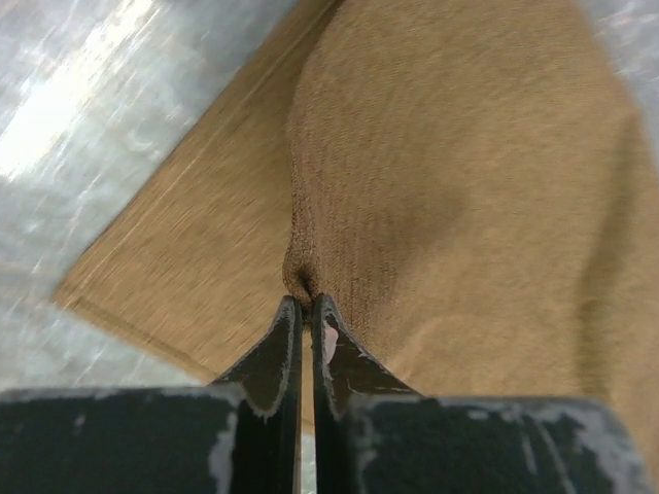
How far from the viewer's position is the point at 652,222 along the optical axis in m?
0.278

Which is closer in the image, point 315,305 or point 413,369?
point 315,305

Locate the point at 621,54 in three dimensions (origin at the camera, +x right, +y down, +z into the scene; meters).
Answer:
(0.145, -0.096, 0.225)

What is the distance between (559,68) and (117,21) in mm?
196

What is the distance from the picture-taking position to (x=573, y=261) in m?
0.285

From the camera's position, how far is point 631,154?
251 millimetres

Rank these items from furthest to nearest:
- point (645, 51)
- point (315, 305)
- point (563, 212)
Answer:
1. point (563, 212)
2. point (645, 51)
3. point (315, 305)

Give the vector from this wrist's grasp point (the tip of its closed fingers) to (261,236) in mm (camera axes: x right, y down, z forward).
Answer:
(-27, -24, 72)

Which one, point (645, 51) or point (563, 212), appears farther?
point (563, 212)

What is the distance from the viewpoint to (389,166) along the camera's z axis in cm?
21.7

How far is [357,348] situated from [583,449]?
68 millimetres

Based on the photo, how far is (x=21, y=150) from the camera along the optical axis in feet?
0.573

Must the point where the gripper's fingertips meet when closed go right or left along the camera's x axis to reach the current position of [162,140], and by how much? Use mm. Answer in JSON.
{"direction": "left", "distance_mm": 65}

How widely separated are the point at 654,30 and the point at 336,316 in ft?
0.742

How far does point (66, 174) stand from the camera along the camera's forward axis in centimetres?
18.3

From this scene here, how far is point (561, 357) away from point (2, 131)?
0.354 metres

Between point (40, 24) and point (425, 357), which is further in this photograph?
point (425, 357)

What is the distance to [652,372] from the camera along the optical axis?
0.343m

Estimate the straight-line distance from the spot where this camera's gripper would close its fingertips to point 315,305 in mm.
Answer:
18

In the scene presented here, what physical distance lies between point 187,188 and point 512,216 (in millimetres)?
177

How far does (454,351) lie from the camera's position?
0.961ft

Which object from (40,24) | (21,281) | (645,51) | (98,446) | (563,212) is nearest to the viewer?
(98,446)

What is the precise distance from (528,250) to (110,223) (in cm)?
23.2

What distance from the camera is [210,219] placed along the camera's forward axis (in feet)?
0.688

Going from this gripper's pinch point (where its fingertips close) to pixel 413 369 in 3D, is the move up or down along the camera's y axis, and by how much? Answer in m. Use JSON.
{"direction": "down", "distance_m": 0.059}

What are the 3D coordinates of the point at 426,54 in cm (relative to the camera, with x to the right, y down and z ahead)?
(4.3, -8.6, 19.9)

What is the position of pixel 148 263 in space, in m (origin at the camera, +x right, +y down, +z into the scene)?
(-0.088, 0.008, 0.212)
